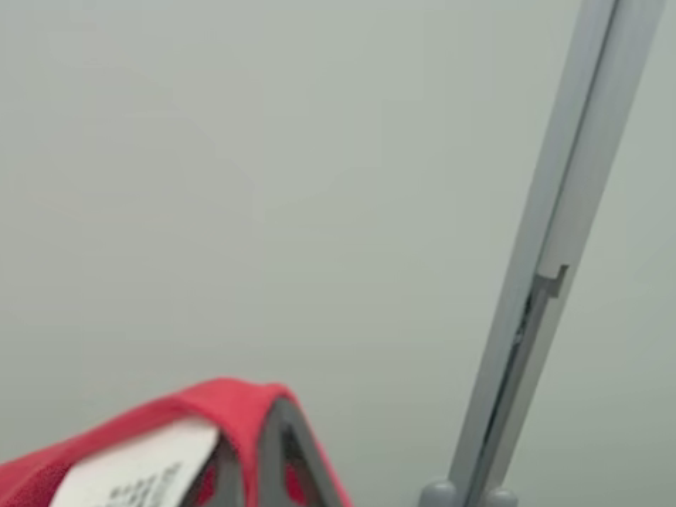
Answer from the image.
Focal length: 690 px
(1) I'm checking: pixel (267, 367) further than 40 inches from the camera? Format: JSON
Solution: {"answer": false}
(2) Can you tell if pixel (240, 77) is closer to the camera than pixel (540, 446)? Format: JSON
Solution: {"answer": true}
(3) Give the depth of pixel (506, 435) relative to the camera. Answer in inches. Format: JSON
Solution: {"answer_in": 30.3}
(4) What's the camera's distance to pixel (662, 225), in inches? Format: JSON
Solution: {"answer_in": 28.4}
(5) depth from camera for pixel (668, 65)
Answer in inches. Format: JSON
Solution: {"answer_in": 26.8}
